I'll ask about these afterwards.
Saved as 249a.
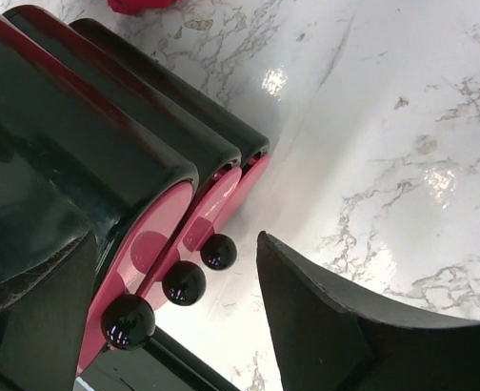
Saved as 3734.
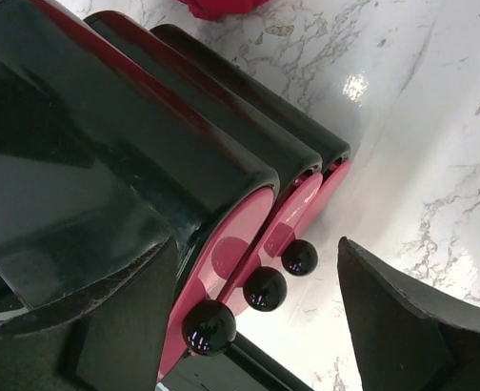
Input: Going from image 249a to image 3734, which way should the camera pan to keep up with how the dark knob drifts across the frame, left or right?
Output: Right
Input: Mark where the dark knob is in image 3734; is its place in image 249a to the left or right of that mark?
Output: Left
